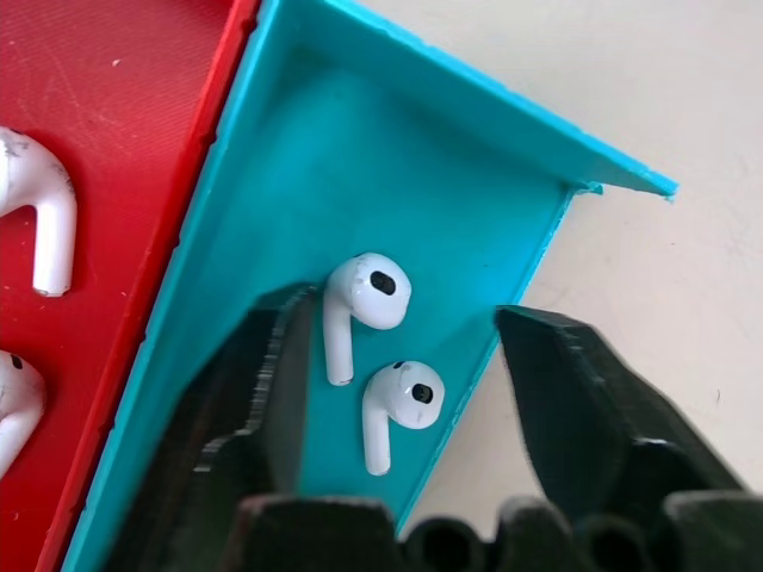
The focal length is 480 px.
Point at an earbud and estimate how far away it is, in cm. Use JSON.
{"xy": [370, 288], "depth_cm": 9.7}
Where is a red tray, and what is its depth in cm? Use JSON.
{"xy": [117, 84], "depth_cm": 9.6}
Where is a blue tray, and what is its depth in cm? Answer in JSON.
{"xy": [364, 142], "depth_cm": 10.3}
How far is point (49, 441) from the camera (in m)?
0.110
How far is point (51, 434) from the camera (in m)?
0.110
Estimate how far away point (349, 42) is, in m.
0.080
